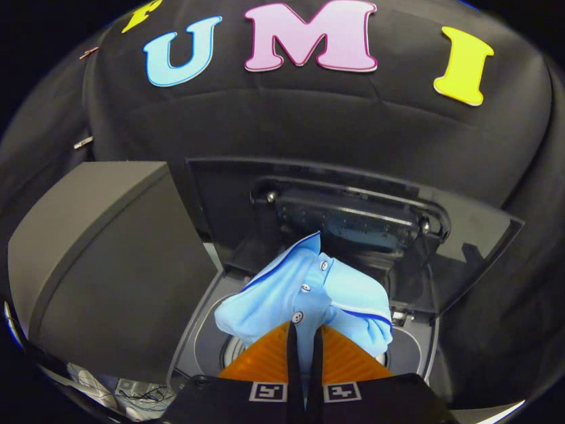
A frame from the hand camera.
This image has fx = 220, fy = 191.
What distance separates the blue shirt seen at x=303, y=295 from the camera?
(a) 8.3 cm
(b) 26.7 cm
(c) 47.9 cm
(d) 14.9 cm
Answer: (d)
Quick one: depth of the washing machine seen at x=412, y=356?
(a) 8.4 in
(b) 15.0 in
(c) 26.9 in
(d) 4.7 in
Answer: (a)
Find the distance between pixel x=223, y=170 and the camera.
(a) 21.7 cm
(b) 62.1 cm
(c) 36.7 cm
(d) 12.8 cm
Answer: (a)
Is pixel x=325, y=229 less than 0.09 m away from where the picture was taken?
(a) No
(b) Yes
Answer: (a)
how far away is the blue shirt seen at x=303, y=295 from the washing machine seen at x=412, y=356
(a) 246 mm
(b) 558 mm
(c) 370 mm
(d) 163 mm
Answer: (a)
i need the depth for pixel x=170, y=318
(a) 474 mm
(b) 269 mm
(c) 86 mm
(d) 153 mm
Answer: (b)
